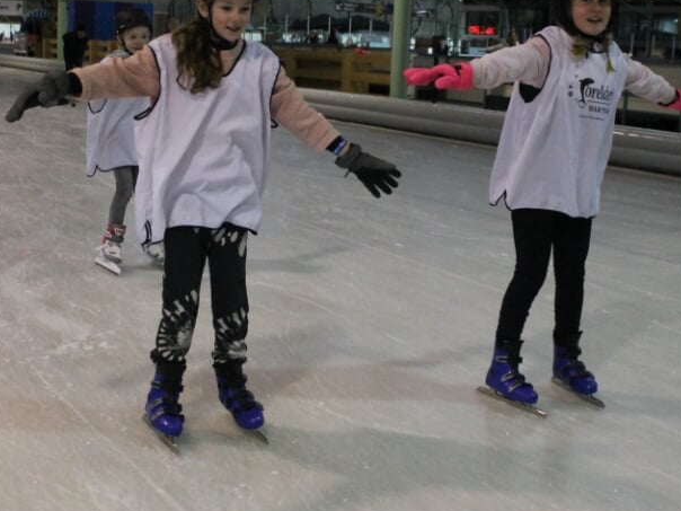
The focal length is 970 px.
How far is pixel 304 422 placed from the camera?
8.80 feet

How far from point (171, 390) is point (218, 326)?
20cm

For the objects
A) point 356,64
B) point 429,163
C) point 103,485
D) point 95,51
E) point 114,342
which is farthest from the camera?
point 95,51

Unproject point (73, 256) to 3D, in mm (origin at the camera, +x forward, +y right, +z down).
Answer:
(4514, -1236, 4)

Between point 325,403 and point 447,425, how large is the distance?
37 centimetres

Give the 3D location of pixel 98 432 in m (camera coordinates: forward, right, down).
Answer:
(2.57, -0.63, 0.46)

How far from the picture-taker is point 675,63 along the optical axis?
11814 millimetres

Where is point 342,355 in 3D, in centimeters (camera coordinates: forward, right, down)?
(324, 1, 33)

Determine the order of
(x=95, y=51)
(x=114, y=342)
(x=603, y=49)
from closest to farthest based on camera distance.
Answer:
(x=603, y=49)
(x=114, y=342)
(x=95, y=51)

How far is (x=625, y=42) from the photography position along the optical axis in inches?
1099

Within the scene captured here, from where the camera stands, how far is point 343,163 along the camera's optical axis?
2567 millimetres

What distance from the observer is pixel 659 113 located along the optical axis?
38.4ft

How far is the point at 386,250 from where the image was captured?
4.79 metres

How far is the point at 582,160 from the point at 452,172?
5.16 m

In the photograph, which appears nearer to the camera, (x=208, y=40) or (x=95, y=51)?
(x=208, y=40)

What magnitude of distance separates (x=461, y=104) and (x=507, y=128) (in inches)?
454

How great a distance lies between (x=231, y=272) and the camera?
2.52 meters

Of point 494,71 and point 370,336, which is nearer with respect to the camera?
point 494,71

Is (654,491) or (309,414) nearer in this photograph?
(654,491)

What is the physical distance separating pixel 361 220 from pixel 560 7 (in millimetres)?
2945

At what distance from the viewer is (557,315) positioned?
9.74 feet

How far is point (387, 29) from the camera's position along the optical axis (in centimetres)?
3842

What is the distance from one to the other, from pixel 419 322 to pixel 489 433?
1049mm
